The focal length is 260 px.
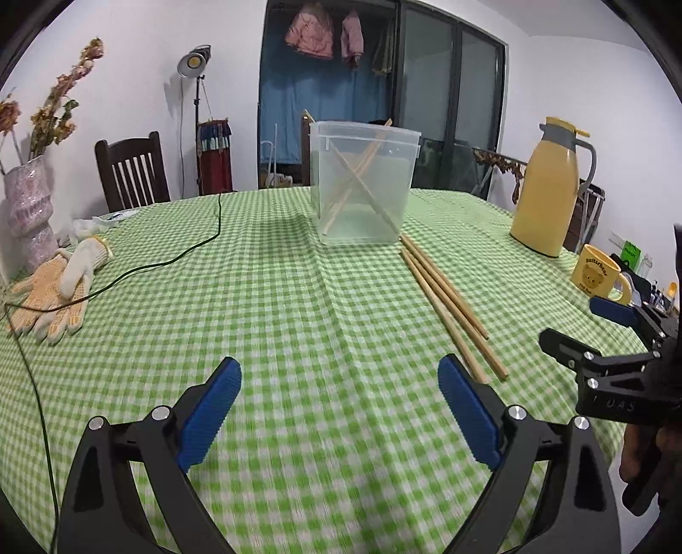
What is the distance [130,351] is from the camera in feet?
0.591

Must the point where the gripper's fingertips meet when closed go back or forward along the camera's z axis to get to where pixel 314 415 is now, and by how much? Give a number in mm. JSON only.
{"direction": "forward", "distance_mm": 30}

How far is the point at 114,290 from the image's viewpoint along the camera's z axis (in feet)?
0.814

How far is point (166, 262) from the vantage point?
1.024 ft

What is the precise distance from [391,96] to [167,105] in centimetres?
171.3

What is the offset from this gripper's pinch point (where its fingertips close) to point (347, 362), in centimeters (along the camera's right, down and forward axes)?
(0.8, 2.4, 7.0)

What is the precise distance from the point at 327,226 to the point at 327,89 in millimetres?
3075

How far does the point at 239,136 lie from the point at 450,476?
1981 millimetres

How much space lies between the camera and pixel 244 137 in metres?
1.552

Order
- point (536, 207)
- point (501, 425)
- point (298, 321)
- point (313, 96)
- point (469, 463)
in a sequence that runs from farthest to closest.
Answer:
point (313, 96)
point (536, 207)
point (298, 321)
point (469, 463)
point (501, 425)

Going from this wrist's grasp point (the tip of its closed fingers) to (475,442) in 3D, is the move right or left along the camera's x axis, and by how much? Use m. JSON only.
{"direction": "right", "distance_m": 0.046}

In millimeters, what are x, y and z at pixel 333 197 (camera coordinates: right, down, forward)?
(-6, -121, 342)

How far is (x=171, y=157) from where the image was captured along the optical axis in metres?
1.261

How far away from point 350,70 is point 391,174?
311.4 cm

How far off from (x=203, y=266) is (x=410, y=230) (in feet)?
1.126

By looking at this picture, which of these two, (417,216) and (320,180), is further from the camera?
(417,216)

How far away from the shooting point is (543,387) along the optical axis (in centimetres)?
17.2

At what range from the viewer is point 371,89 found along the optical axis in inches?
98.09

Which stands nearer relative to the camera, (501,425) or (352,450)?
(501,425)

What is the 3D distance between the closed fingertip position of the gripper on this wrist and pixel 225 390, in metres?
0.059

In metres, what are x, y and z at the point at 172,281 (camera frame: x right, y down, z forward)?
(-0.200, -0.006, 0.272)

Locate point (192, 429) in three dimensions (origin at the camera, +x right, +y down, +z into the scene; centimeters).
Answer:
(-4.6, 4.5, 6.5)

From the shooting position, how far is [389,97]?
1806 mm

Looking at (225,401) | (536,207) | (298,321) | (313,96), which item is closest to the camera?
(225,401)

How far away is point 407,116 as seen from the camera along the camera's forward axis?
6.170 feet

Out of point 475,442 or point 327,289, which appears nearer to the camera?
point 475,442

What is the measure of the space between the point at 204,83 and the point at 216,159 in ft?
1.931
